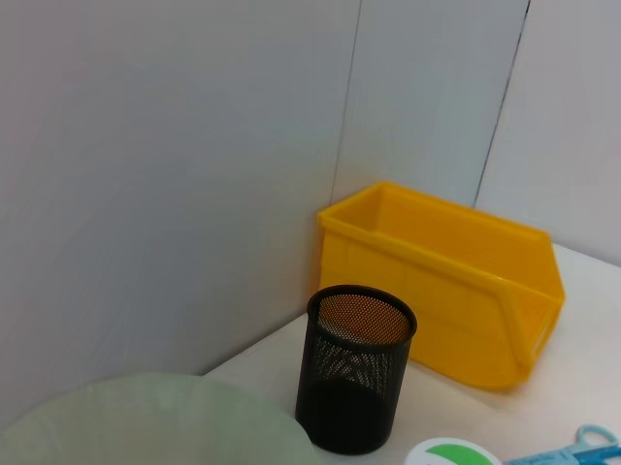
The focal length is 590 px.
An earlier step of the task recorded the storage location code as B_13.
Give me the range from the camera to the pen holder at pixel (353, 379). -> It's roughly 0.425 metres from the lens.
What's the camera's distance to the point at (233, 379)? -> It's 0.517 metres away.
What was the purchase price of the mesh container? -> The purchase price cannot be determined from the photograph.
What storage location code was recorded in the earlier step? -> The recorded storage location code was B_13.
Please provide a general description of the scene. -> The photograph shows a white surface bordered by plain, pale walls. A black mesh cup stands in front of a yellow-orange plastic bin, and a pale green rounded object occupies the lower left. A white and green item and a light blue item are partly visible along the lower right edge.
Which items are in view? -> The items in view are a yellow-orange plastic bin, a black mesh cup, a pale green rounded object, a white and green item, and a light blue item with a loop.
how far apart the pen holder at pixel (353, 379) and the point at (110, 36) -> The distance is about 0.275 metres.
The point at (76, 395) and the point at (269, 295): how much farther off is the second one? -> My estimate is 0.169 metres.
